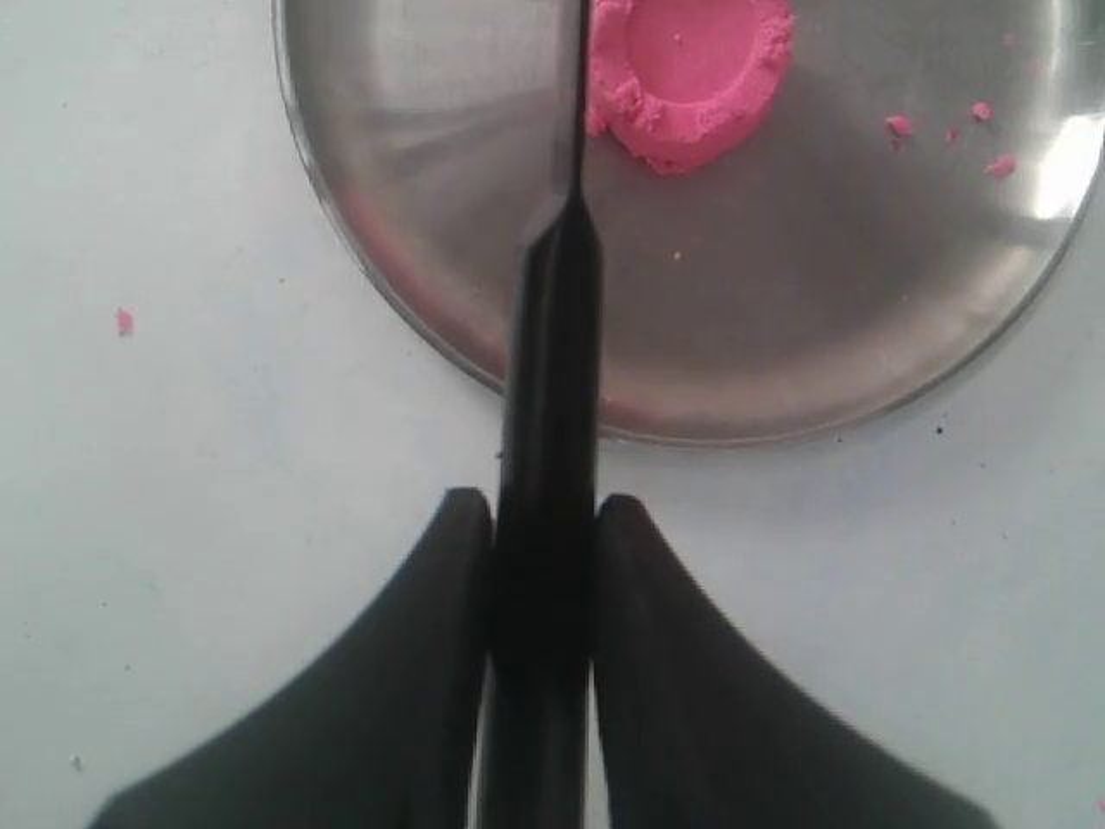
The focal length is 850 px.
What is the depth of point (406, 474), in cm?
26.9
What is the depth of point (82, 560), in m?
0.262
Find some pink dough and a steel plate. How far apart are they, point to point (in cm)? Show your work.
Pink dough: pixel (688, 73), depth ≈ 26.5 cm
Steel plate: pixel (800, 284), depth ≈ 27.1 cm
Offset across the image ≈ 7.4 cm
Depth offset = 27.1 − 26.5 = 0.6 cm
Distance = √(offset across the image² + depth offset²) = √(7.4² + 0.6²) = 7.4 cm
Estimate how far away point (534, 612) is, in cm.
11.2
